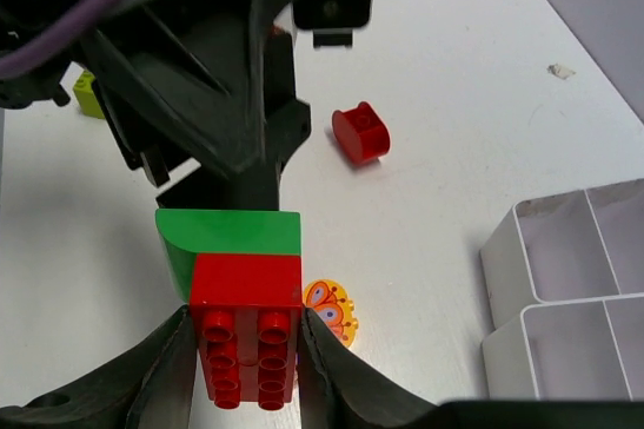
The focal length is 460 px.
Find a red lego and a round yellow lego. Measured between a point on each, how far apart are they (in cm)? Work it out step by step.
Red lego: pixel (245, 301), depth ≈ 12.9 cm
Round yellow lego: pixel (326, 296), depth ≈ 38.0 cm
Difference in the image plane ≈ 5.7 cm
Depth difference = 38.0 − 12.9 = 25.1 cm
Straight-line distance = √(difference in the image plane² + depth difference²) = √(5.7² + 25.1²) = 25.7 cm
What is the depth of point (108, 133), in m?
0.50
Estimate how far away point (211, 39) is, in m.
0.17
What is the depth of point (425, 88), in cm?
53.3
